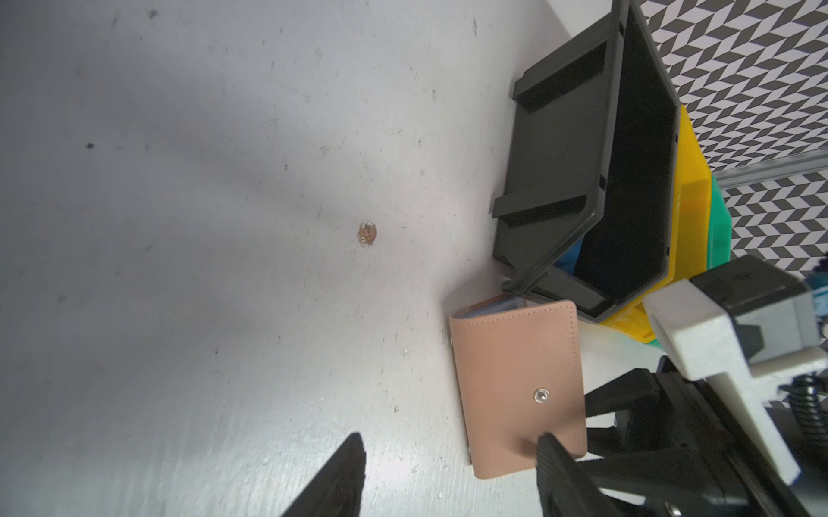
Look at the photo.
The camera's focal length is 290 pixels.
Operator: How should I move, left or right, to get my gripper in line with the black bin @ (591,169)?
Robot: right
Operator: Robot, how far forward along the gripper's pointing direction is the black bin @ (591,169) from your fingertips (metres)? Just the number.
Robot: 0.106
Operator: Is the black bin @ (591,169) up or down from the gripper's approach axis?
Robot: up
